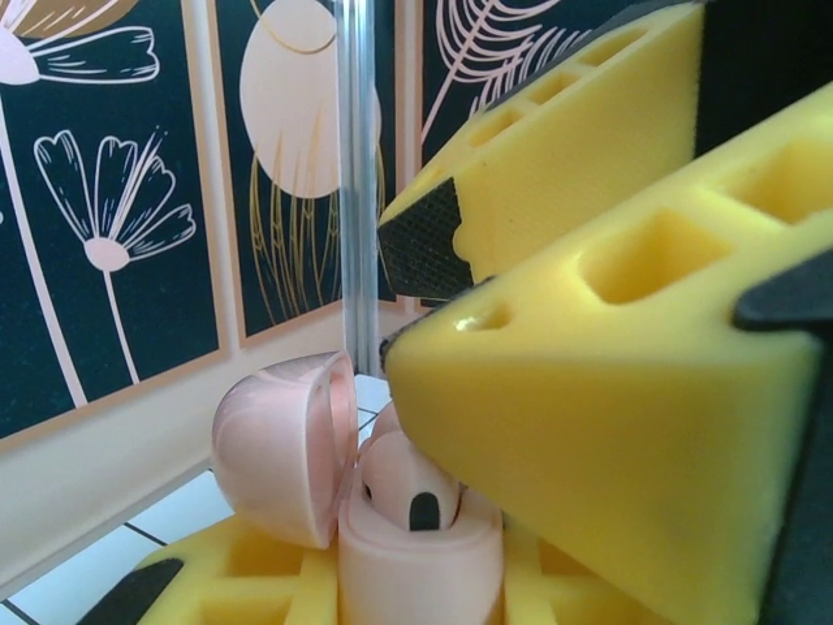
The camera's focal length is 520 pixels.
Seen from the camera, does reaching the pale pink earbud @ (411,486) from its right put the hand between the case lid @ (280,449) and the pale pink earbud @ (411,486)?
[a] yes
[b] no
b
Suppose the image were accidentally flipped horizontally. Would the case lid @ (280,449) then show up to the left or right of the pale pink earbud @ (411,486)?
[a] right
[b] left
a
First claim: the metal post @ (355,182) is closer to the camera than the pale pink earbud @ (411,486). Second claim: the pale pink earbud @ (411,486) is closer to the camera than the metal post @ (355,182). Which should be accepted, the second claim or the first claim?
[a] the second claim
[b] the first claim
a
